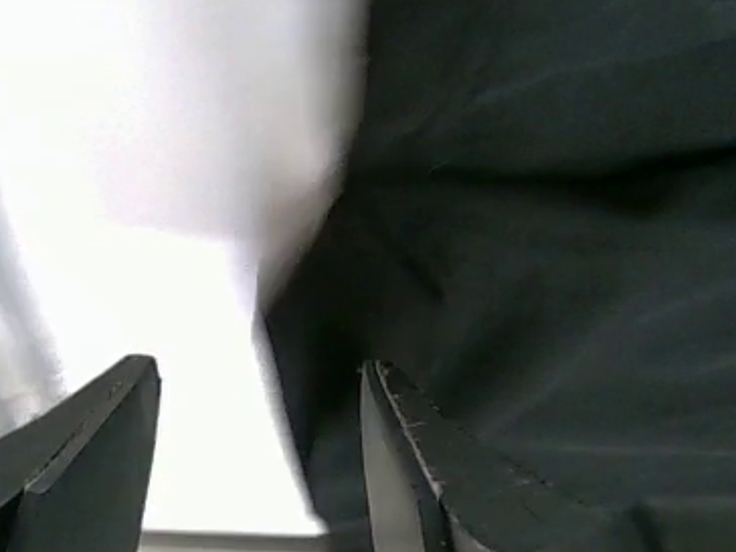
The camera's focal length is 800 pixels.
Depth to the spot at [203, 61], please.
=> I'd say 148 mm.
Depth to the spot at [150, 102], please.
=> I'd say 155 mm.
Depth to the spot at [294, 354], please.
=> I'd say 205 mm.
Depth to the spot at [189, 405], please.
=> I'd say 242 mm.
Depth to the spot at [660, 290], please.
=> I'd say 188 mm.
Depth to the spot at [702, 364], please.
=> I'd say 215 mm.
